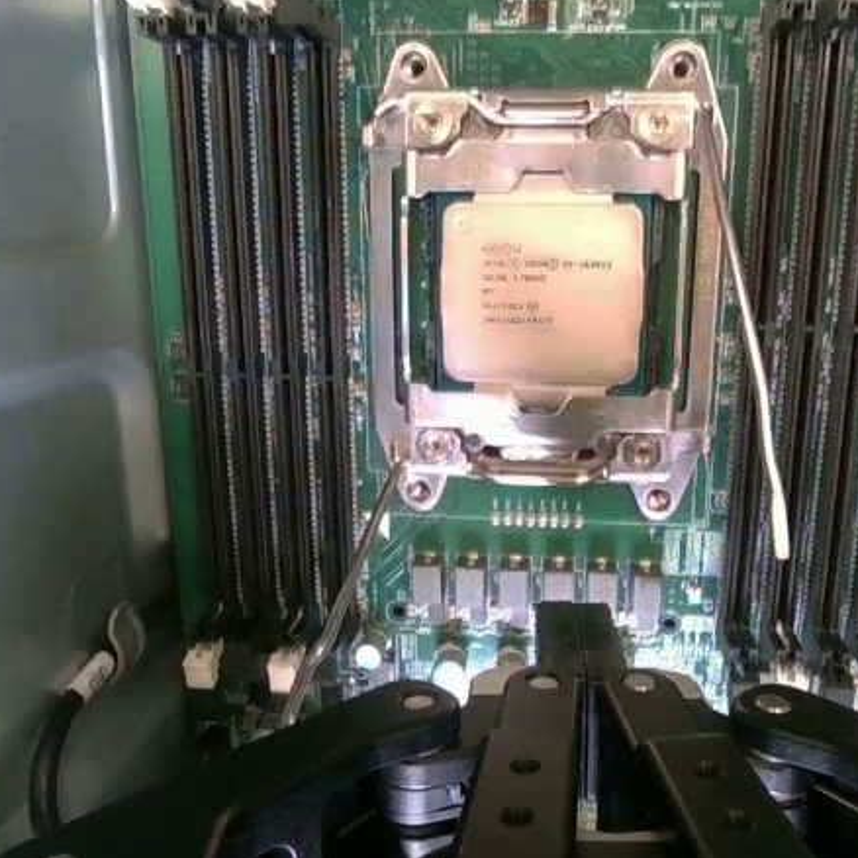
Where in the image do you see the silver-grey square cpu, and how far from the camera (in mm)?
(541, 294), 163 mm

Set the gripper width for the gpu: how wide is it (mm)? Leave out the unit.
not in view

